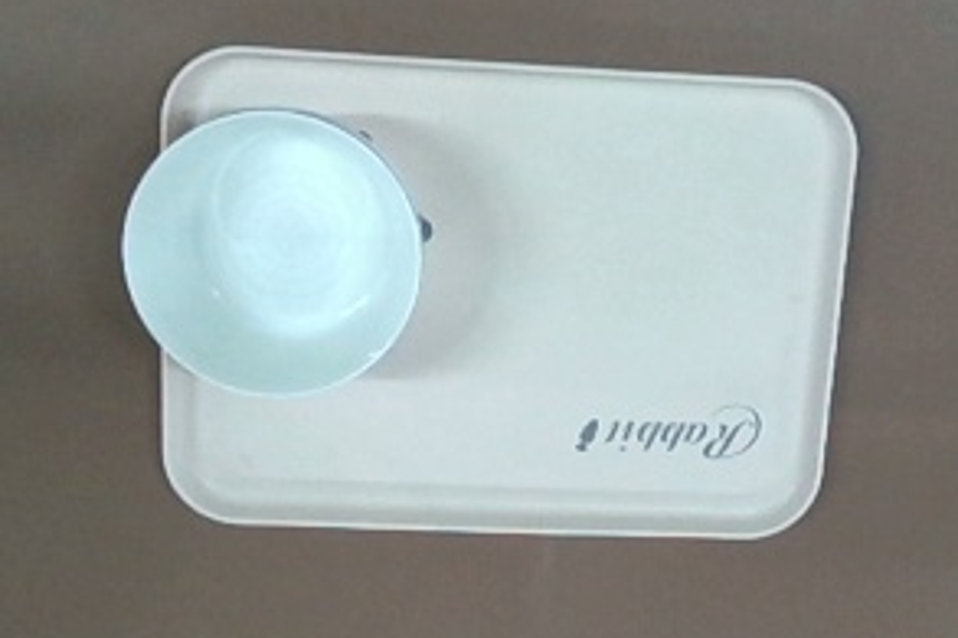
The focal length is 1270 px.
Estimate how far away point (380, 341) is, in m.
0.528
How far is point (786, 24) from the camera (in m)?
0.568
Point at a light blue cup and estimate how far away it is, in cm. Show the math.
Position in the image: (273, 230)
Opposite edges: (142, 319), (405, 187)
Size in pixels = √((405 - 142)² + (319 - 187)²) = 294 px
Physical size ≈ 11.9 cm
Depth = focal length · physical size / size in pixels = 1270 · 11.9 / 294 = 51.4 cm
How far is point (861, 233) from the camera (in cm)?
59.1
